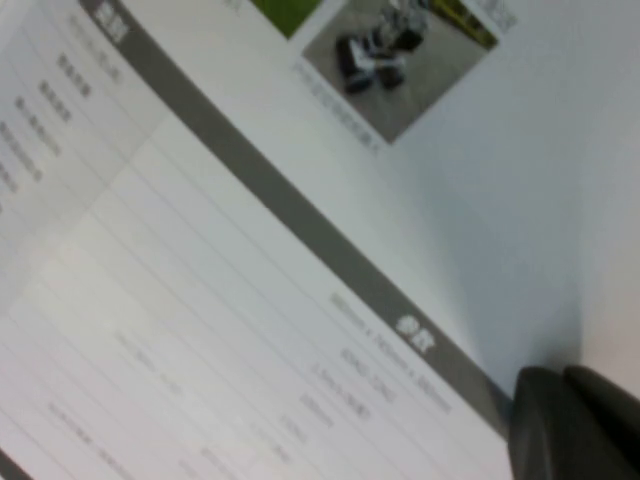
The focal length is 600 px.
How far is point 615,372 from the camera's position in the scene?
0.125 m

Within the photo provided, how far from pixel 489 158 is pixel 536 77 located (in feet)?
0.056

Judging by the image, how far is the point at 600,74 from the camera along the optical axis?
11.3cm

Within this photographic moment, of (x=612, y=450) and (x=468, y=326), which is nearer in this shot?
(x=612, y=450)

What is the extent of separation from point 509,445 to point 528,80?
0.236 ft

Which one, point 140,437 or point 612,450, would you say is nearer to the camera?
point 612,450

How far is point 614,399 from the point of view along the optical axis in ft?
0.333

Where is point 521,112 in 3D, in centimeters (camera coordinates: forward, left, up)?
(11.8, -3.9, 2.7)

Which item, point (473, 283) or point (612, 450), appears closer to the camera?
point (612, 450)

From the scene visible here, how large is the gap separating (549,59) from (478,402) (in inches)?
2.81

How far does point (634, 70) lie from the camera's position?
112mm

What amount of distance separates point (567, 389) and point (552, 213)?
0.035m

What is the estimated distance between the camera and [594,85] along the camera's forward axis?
11.4 cm

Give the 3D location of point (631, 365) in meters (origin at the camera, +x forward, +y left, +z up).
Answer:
(0.124, -0.063, -0.023)

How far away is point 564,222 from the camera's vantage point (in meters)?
0.120

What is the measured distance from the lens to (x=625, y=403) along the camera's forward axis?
0.329 ft

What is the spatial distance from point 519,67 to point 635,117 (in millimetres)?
23

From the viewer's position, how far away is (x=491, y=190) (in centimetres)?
12.2

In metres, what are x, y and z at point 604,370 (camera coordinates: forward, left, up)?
(0.125, -0.059, -0.024)

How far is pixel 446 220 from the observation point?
12.6cm

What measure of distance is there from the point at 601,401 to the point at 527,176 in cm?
4.4
